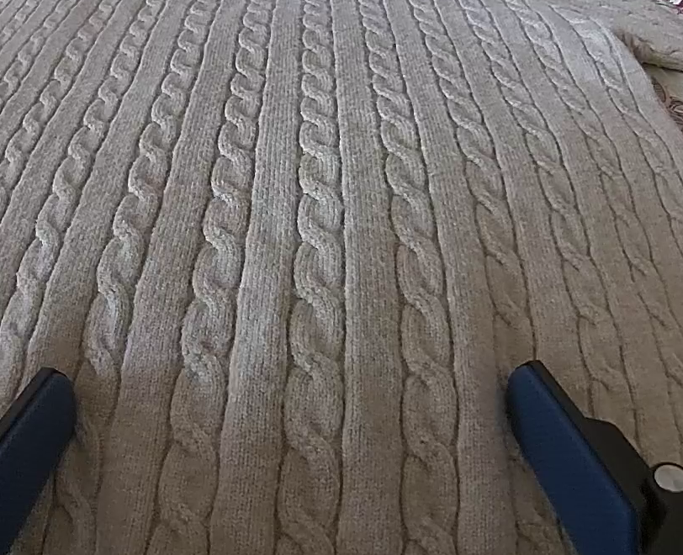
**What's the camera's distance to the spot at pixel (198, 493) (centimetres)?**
It's roughly 10.3cm from the lens.

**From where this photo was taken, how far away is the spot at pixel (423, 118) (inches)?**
7.2in from the camera.

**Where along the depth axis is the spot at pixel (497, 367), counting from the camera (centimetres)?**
The depth is 12.6cm.

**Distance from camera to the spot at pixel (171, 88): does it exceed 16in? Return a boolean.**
False

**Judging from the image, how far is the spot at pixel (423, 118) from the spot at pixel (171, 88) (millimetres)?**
Just about 98mm.

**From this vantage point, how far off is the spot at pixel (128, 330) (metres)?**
The camera is 0.125m from the spot at pixel (128, 330).

